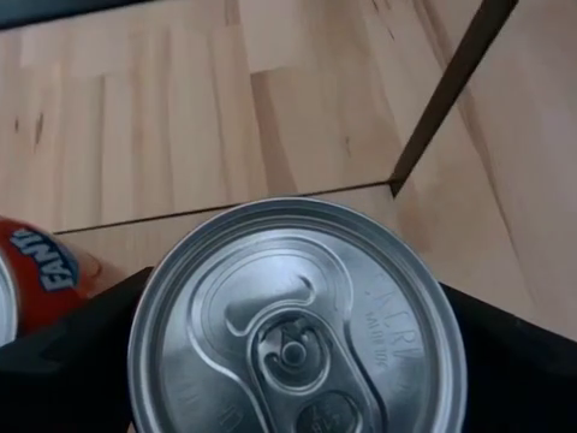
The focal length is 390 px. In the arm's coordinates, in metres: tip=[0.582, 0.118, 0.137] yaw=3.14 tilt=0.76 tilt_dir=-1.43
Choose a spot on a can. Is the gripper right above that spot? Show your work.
Can: pixel (295, 331)
Going straight down, the gripper lands at: (279, 288)
Error right in the picture ≈ 0.004 m
Error up in the picture ≈ -0.017 m
Picture right, in the arm's axes = (cos(yaw), sin(yaw)) = (cos(3.14), sin(3.14)) = (-1.000, 0.002)
Picture up, in the arm's axes = (-sin(yaw), cos(yaw)) = (-0.002, -1.000)
Move = error right * picture right + error up * picture up = 0.004 * (-1.000, 0.002) + (-0.017) * (-0.002, -1.000) = (-0.004, 0.017) m
New position = tip + move = (0.582, 0.118) + (-0.004, 0.017) = (0.578, 0.135) m
Length of the move = sqrt((-0.004)^2 + 0.017^2) = 0.017 m
Lined up (within 0.02 m)? 0.017 < 0.02, so yes
